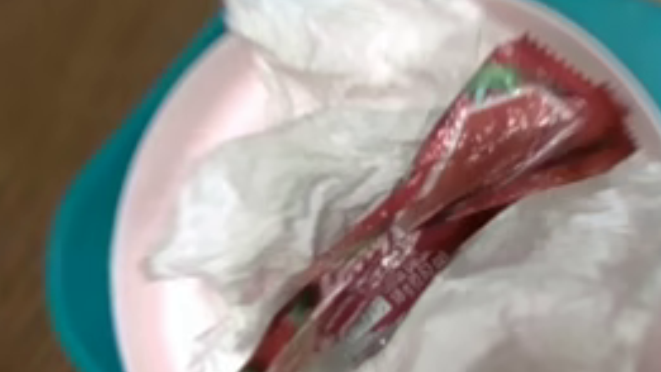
A string stretched from the surface at (x=586, y=3) to the surface at (x=115, y=196) would measure 175 mm.
Along the camera's viewing axis, the surface at (x=340, y=279) is 226 mm out.
Looking through the camera, the surface at (x=586, y=3) is about 251 mm away.
Going straight from the surface at (x=155, y=325) to the surface at (x=231, y=221) covers 69 mm.
Seen from the camera, the surface at (x=231, y=221) lies at a depth of 243 mm.
The surface at (x=13, y=79) appears at a camera distance of 325 mm.
The range from the camera to the surface at (x=115, y=196) is 305 mm.
distance from the surface at (x=13, y=79) to the surface at (x=568, y=127) is roughly 212 mm
